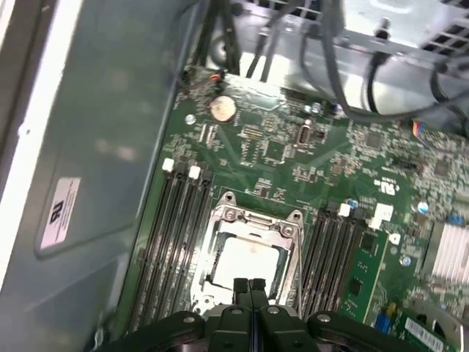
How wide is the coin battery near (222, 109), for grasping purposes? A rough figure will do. roughly 2 centimeters
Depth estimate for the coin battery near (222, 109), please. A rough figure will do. roughly 23 centimeters
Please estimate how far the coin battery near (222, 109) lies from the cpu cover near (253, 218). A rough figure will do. roughly 9 centimeters
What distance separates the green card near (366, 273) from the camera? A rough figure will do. roughly 21 centimeters
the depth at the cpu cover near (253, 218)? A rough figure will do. roughly 23 centimeters
